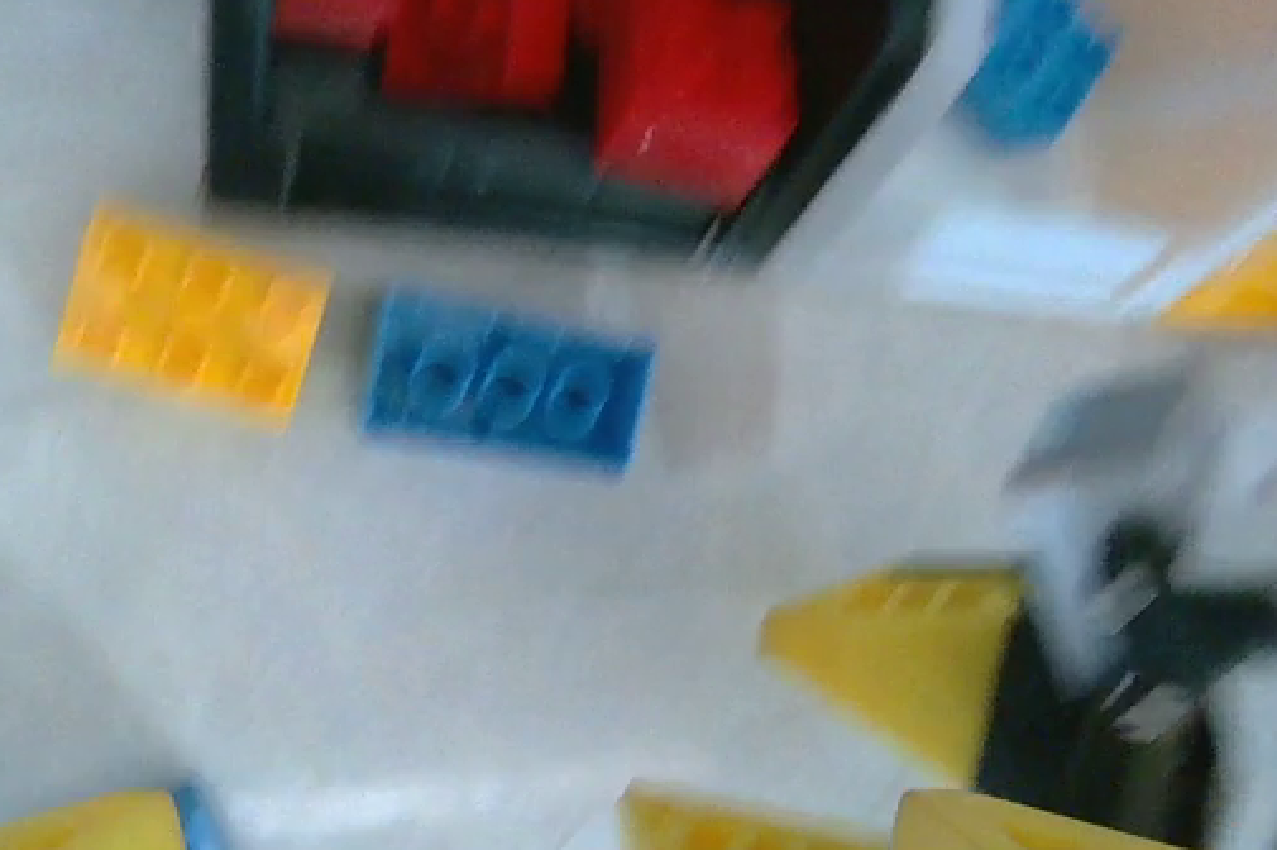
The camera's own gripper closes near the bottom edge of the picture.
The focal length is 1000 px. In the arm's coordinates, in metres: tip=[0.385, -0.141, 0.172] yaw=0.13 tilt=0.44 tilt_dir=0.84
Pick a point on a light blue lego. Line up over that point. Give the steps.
Light blue lego: at (1045, 59)
Where the gripper would land: (314, 510)
Offset right in the image ≈ 0.180 m
Offset up in the image ≈ 0.107 m
Image right, in the arm's axes = (cos(yaw), sin(yaw)) = (cos(0.13), sin(0.13)) = (0.992, 0.130)
Image up, in the arm's axes = (-sin(yaw), cos(yaw)) = (-0.130, 0.992)
Move = offset right * image right + offset up * image up = 0.180 * (0.992, 0.130) + 0.107 * (-0.130, 0.992) = (0.165, 0.130) m
New position = tip + move = (0.385, -0.141) + (0.165, 0.130) = (0.550, -0.011) m
Length of the move = sqrt(0.165^2 + 0.130^2) = 0.210 m
Lined up already (within 0.02 m)? 0.210 >= 0.02, so no
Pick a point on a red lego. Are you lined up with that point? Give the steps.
Red lego: at (479, 26)
Where the gripper would land: (314, 510)
Offset right in the image ≈ 0.031 m
Offset up in the image ≈ 0.102 m
Image right, in the arm's axes = (cos(yaw), sin(yaw)) = (cos(0.13), sin(0.13)) = (0.992, 0.130)
Image up, in the arm's axes = (-sin(yaw), cos(yaw)) = (-0.130, 0.992)
Move = offset right * image right + offset up * image up = 0.031 * (0.992, 0.130) + 0.102 * (-0.130, 0.992) = (0.017, 0.105) m
New position = tip + move = (0.385, -0.141) + (0.017, 0.105) = (0.402, -0.036) m
Length of the move = sqrt(0.017^2 + 0.105^2) = 0.106 m
Lined up (within 0.02 m)? 0.106 >= 0.02, so no
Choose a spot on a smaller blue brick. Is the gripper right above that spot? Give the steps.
Smaller blue brick: at (461, 373)
Where the gripper would land: (314, 510)
Offset right in the image ≈ 0.031 m
Offset up in the image ≈ 0.033 m
Image right, in the arm's axes = (cos(yaw), sin(yaw)) = (cos(0.13), sin(0.13)) = (0.992, 0.130)
Image up, in the arm's axes = (-sin(yaw), cos(yaw)) = (-0.130, 0.992)
Move = offset right * image right + offset up * image up = 0.031 * (0.992, 0.130) + 0.033 * (-0.130, 0.992) = (0.026, 0.037) m
New position = tip + move = (0.385, -0.141) + (0.026, 0.037) = (0.411, -0.104) m
Length of the move = sqrt(0.026^2 + 0.037^2) = 0.045 m
Lined up (within 0.02 m)? 0.045 >= 0.02, so no
